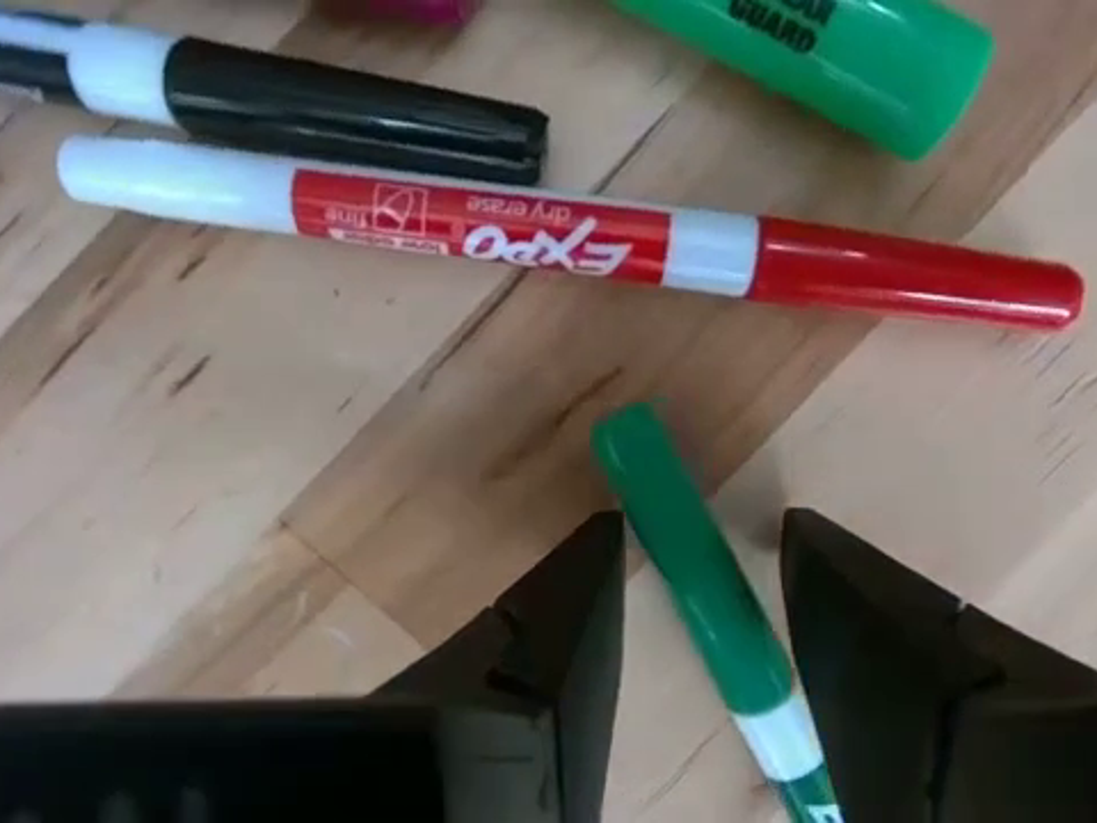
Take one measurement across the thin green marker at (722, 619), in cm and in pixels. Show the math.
Physical span ~ 1.1 cm
Edges: (690, 636), (756, 602)
Apparent span = sqrt((756 - 690)**2 + (636 - 602)**2) = 74 px
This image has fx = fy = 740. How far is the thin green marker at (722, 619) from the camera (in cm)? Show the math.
Depth = focal length * physical span / apparent span = 740 * 1.1 / 74 = 11.0 cm
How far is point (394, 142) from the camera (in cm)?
9.4
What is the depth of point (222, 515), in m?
0.106
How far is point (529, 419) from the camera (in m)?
0.108
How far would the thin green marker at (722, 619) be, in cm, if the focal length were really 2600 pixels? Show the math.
Depth = focal length * physical span / apparent span = 2600 * 1.1 / 74 = 38.6 cm
